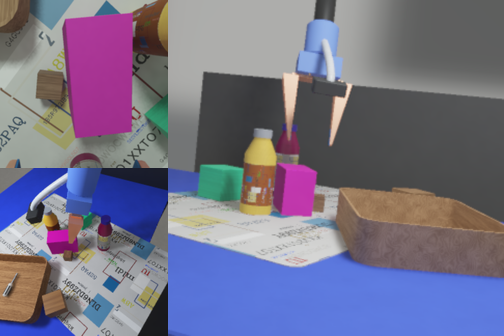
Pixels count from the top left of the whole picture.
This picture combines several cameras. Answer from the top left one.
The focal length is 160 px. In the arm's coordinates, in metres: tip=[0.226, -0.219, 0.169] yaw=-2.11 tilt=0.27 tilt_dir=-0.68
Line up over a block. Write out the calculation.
Block: at (49, 85)
Where the gripper would land: (66, 100)
Gap right in the picture ≈ -0.021 m
Gap up in the picture ≈ 0.028 m
Picture right, in the arm's axes = (cos(yaw), sin(yaw)) = (cos(-2.11), sin(-2.11)) = (-0.513, -0.858)
Picture up, in the arm's axes = (-sin(yaw), cos(yaw)) = (0.858, -0.513)
Move = gap right × picture right + gap up × picture up = -0.021 × (-0.513, -0.858) + 0.028 × (0.858, -0.513) = (0.035, 0.004) m
Target = tip + move = (0.226, -0.219) + (0.035, 0.004) = (0.261, -0.215) m
Distance to move = √(0.035² + 0.004²) = 0.035 m
Already lined up (within 0.02 m)? 0.035 ≥ 0.02, so no
